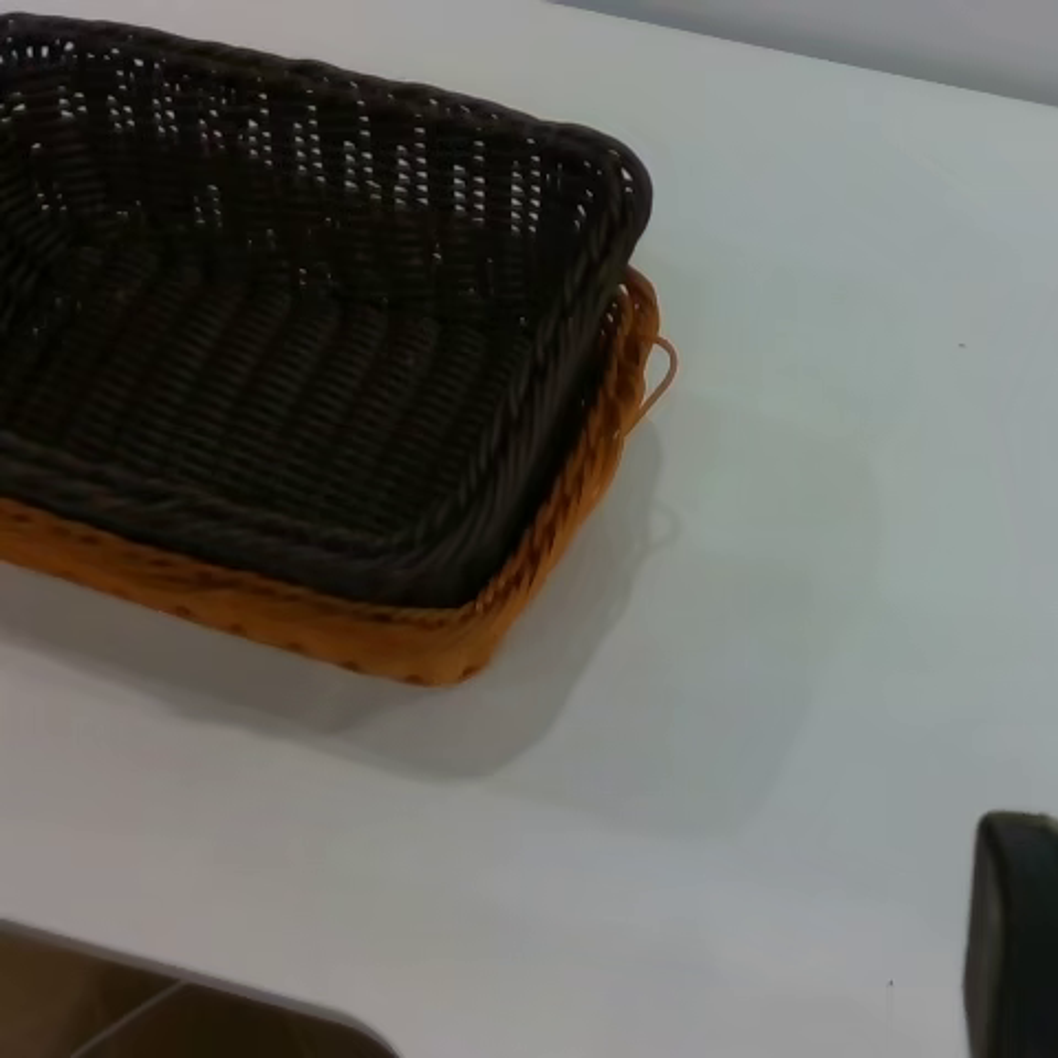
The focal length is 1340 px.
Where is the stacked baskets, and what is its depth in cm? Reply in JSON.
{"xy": [263, 331], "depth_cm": 61.9}
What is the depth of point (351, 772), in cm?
50.6
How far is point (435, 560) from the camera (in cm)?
43.8
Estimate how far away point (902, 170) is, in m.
0.720
